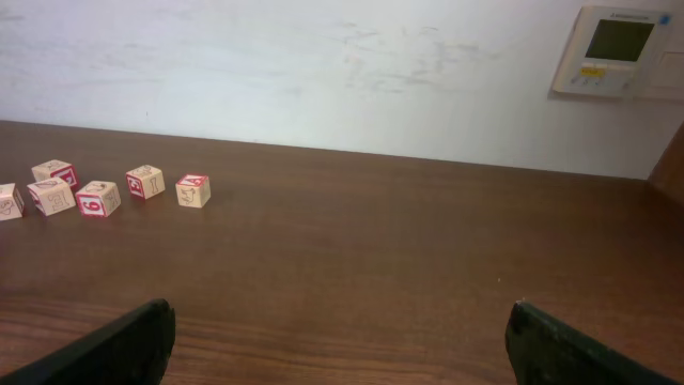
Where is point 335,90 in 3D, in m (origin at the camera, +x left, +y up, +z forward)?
(0.006, 0.169, 0.581)

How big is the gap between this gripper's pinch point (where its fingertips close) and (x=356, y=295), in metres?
0.245

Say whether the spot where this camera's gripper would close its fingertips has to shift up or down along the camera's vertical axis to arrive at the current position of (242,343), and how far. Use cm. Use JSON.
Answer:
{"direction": "down", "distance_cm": 8.7}

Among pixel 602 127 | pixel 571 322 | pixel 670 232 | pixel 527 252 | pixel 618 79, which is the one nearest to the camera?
pixel 571 322

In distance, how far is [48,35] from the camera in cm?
55.5

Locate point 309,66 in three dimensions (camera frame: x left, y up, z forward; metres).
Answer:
(0.048, 0.202, 0.564)

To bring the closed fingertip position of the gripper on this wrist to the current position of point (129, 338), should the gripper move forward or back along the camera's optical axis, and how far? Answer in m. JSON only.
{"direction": "back", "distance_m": 0.019}

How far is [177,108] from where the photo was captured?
1.992 ft

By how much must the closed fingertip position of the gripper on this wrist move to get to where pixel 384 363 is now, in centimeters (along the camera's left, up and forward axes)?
(-3.6, -10.0, 17.7)

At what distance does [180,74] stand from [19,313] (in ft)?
1.377

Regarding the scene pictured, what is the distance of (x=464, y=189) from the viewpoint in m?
0.546

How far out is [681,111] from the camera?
1.892ft

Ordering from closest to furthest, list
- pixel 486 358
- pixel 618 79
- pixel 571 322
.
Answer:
pixel 486 358
pixel 571 322
pixel 618 79

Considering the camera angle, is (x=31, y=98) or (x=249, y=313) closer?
(x=249, y=313)

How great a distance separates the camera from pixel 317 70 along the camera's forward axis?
0.566m

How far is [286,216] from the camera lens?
0.436 metres

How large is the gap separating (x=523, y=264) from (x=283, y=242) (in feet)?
0.899

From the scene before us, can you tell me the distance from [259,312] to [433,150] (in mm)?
444

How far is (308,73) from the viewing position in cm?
56.9

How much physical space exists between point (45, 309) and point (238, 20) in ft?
1.470

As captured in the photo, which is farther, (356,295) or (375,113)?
(375,113)

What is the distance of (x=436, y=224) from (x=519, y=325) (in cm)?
37.2

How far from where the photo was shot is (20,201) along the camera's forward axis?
0.391 meters

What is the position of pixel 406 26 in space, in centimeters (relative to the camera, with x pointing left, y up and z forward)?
(-10.4, 25.3, 52.9)

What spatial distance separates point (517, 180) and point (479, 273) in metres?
0.288

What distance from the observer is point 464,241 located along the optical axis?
1.390ft

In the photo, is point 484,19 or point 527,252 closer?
point 527,252
